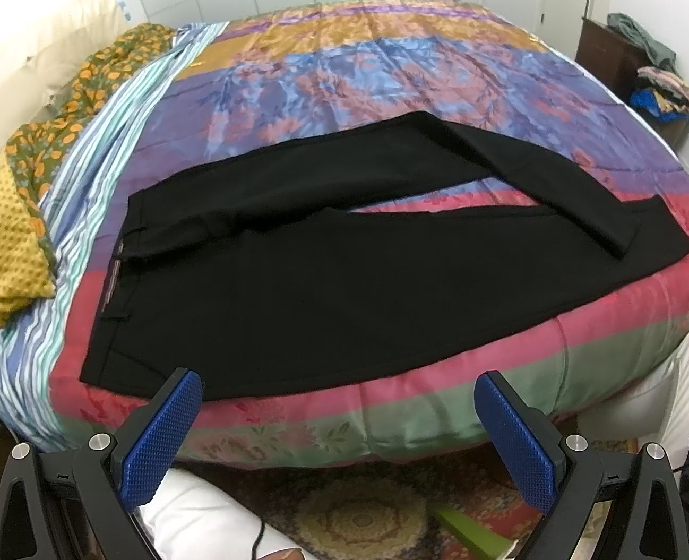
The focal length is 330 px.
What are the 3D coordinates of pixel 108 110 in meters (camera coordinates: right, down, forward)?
(-0.633, -0.456, 0.620)

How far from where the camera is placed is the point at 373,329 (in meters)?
0.319

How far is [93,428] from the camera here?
11.76 inches

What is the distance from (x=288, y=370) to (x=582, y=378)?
31.5cm

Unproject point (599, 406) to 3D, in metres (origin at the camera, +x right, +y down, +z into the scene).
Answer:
(0.442, 0.219, 0.406)

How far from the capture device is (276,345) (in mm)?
318

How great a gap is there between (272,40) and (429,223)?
962 mm

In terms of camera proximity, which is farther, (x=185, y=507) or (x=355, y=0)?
(x=355, y=0)

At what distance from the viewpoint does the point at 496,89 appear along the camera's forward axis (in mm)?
571

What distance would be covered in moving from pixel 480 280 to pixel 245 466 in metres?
0.338

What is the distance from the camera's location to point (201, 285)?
36.5 centimetres

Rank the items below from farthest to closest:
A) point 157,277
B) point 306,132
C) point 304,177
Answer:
point 306,132 > point 304,177 > point 157,277

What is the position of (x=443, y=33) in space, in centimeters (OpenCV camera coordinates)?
(32.2, -78.5, 79.0)

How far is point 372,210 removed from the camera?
0.417 m

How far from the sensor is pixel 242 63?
0.773 m

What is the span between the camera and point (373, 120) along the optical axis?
0.536 metres

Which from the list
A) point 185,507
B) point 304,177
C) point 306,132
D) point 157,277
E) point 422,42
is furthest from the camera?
point 422,42

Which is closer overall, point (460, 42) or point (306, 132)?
point (306, 132)

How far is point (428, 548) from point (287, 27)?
166.7 centimetres

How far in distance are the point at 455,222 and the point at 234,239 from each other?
0.279 meters

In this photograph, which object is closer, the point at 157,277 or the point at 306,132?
the point at 157,277

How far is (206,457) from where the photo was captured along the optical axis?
0.309 m

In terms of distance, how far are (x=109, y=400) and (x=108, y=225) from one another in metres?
0.328
